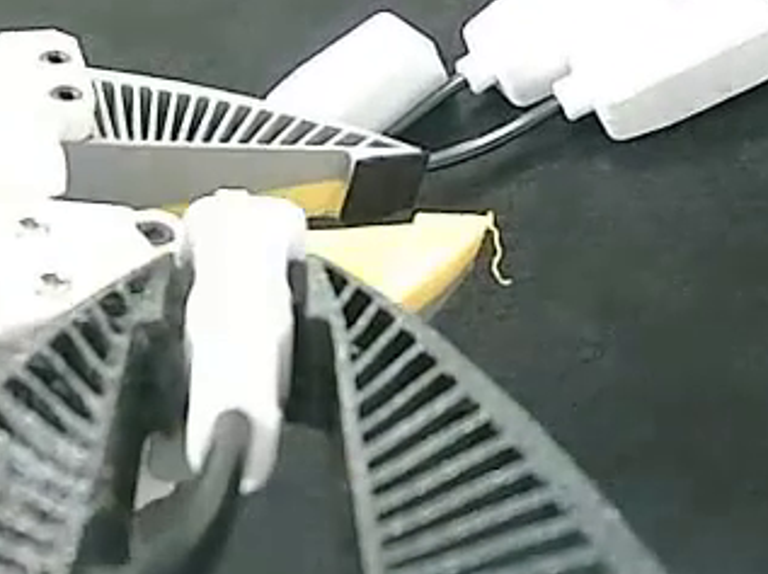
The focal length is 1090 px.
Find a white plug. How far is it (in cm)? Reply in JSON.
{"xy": [243, 371], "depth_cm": 11.4}
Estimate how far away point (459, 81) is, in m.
0.31
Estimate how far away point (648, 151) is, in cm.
26.7
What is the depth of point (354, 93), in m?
0.31
